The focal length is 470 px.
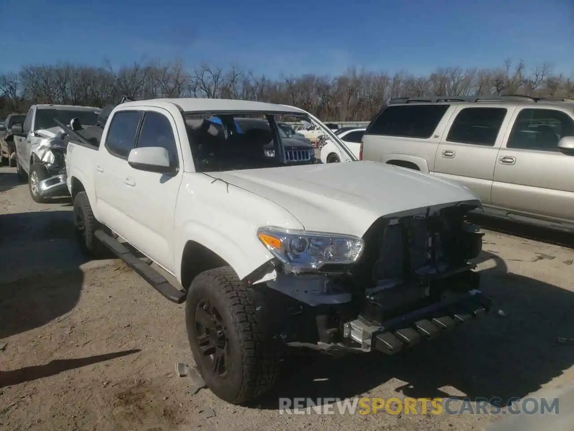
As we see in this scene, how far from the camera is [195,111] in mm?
3758

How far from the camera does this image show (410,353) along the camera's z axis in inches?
143

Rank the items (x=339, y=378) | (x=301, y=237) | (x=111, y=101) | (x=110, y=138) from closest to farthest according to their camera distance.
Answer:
(x=301, y=237) → (x=339, y=378) → (x=110, y=138) → (x=111, y=101)

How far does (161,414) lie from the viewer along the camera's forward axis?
2900 millimetres

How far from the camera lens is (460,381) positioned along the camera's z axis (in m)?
3.28

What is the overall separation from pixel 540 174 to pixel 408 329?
4659 millimetres

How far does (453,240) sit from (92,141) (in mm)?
4837

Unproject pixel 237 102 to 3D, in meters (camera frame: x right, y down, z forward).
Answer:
(-0.46, -1.06, 4.38)

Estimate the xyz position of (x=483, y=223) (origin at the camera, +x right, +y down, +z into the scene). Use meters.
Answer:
(3.24, 0.13, 7.68)

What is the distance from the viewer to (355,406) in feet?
9.87

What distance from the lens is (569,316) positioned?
4336 millimetres

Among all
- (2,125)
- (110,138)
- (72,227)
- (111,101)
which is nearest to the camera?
(110,138)

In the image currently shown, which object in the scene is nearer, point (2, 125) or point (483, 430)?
point (483, 430)

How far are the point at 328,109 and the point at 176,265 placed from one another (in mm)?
48245

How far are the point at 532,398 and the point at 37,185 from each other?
8745 millimetres

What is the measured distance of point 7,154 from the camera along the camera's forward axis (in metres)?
16.2

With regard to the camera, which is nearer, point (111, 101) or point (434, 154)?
point (434, 154)

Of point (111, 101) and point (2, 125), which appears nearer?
point (2, 125)

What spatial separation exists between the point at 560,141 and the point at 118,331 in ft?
18.5

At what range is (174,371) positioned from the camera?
3.36 meters

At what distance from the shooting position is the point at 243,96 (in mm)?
44156

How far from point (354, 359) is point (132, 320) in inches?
78.3

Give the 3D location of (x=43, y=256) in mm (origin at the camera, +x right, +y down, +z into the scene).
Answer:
(-3078, 513, 5879)
